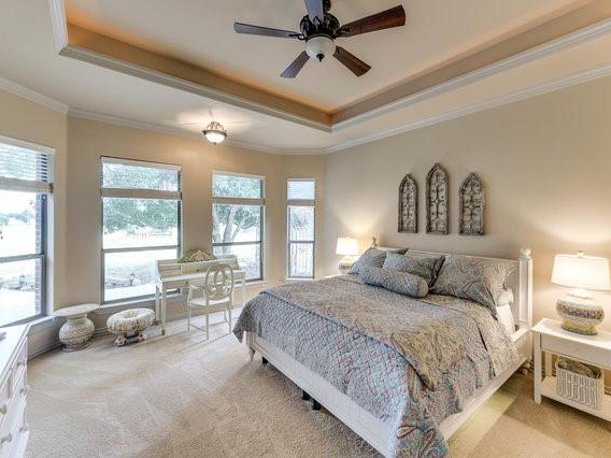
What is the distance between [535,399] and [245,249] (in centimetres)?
423

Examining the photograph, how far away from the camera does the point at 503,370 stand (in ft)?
7.15

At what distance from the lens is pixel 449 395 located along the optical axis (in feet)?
5.61

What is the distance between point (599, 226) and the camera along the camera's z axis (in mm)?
2360

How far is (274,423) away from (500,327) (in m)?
1.98

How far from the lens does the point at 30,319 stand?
3.31 meters

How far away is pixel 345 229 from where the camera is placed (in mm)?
4853

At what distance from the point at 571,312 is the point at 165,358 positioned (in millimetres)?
3795

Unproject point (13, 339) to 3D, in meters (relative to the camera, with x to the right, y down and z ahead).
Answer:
(-1.64, 0.62, 1.71)

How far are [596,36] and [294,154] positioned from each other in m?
4.02

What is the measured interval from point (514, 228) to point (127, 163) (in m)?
4.77

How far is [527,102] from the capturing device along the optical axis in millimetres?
2777

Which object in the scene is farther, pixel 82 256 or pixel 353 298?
pixel 82 256

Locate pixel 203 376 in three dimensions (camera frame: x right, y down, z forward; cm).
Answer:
(-95, 140, 277)

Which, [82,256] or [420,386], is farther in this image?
[82,256]

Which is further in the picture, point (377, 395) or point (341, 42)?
point (341, 42)

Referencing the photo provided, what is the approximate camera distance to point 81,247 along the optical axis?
3686 millimetres

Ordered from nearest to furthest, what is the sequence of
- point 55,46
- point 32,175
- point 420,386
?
point 420,386 < point 55,46 < point 32,175

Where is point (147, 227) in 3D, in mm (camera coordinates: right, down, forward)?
(-2223, -23, 4192)

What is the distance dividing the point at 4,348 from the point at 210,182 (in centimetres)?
332

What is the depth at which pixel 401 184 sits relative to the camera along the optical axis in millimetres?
3931

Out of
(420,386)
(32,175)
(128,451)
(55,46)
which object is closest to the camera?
(420,386)

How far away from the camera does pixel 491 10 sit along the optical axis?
2071 mm
